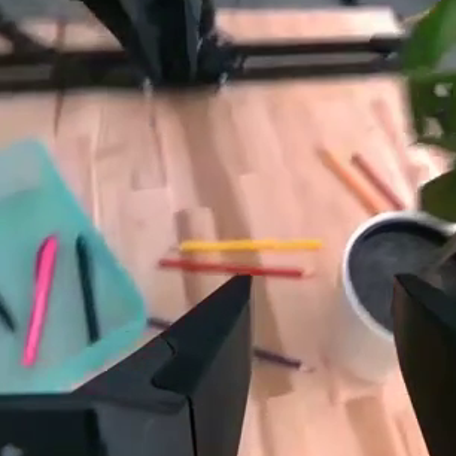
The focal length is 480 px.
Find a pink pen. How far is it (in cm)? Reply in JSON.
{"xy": [51, 245], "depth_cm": 50.7}
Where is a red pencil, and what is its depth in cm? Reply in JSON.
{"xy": [170, 263], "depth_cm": 52.7}
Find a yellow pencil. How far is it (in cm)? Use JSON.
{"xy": [301, 245], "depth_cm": 56.7}
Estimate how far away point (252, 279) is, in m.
0.534
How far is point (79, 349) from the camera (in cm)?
45.9
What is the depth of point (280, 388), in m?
0.467
